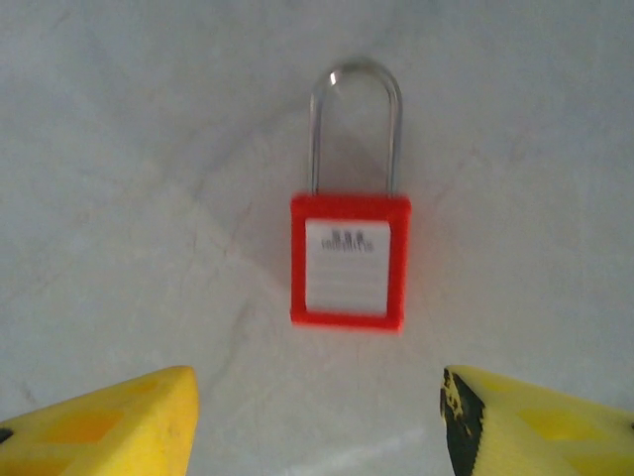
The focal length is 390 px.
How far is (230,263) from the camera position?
15.4 centimetres

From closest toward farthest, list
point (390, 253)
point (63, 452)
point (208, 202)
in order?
point (63, 452) < point (390, 253) < point (208, 202)

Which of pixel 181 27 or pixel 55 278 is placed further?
pixel 55 278

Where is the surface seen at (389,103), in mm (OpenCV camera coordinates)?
(27, -47, 133)

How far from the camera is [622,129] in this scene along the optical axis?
12.5 centimetres

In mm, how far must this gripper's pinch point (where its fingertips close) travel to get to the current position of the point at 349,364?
66

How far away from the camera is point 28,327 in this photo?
17.5 cm

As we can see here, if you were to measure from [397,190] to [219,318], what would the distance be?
8.8 centimetres

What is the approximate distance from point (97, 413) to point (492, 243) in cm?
12.7

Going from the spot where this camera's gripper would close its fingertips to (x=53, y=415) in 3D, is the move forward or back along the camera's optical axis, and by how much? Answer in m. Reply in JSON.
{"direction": "back", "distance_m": 0.024}

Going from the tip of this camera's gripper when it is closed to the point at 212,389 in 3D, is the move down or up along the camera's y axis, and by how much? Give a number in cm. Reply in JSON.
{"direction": "down", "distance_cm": 3.0}

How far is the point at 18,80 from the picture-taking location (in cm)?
15.1

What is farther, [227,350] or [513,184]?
[227,350]

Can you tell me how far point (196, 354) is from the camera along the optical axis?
16.5 centimetres

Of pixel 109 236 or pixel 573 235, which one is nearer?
pixel 573 235

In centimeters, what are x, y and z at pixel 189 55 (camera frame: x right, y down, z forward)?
(-4.4, -6.6, 14.0)

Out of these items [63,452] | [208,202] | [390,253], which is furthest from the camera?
[208,202]

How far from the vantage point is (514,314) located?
14.2 centimetres

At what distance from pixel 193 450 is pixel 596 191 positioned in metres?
0.193

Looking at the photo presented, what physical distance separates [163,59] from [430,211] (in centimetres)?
11.2

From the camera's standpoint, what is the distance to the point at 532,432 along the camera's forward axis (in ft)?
0.203

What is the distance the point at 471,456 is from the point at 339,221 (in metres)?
0.071

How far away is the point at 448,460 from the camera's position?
159 mm

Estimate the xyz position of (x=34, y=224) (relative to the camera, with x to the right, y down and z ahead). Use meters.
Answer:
(-0.118, -0.006, 0.164)

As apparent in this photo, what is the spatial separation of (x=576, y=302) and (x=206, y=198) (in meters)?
0.141

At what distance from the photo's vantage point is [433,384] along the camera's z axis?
0.501 ft

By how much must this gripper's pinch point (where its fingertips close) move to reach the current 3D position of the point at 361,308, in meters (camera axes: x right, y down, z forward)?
(0.015, -0.012, 0.037)
